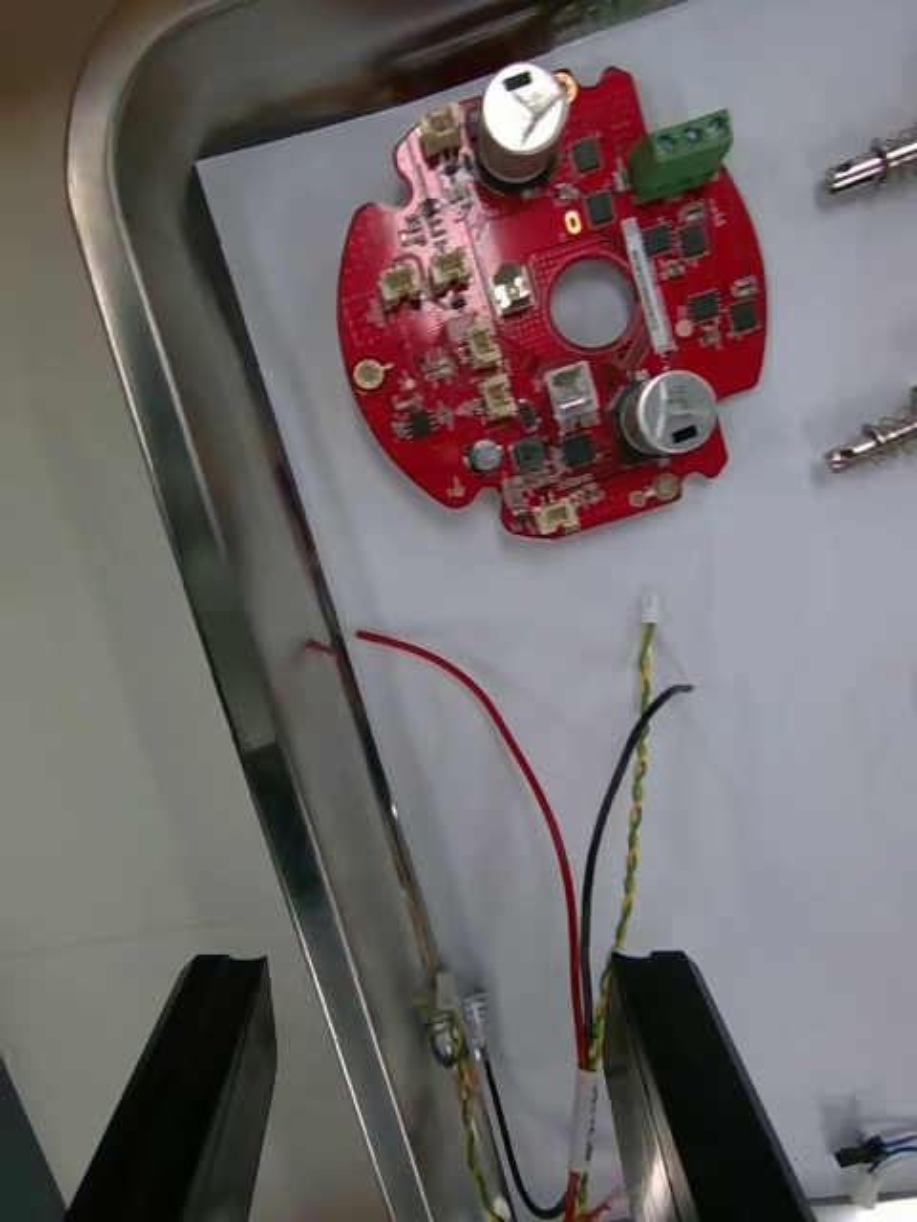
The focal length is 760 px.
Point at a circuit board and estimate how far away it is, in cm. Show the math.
Position in the image: (447, 329)
Edges: (349, 369), (756, 245)
Size in pixels = √((756 − 349)² + (369 − 245)²) = 425 px
Physical size ≈ 9.0 cm
Distance from the camera = focal length × physical size ÷ size in pixels = 760 × 9.0 ÷ 425 = 16.1 cm
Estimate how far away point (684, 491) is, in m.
0.17
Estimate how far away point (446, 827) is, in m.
0.20
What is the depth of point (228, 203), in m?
0.17
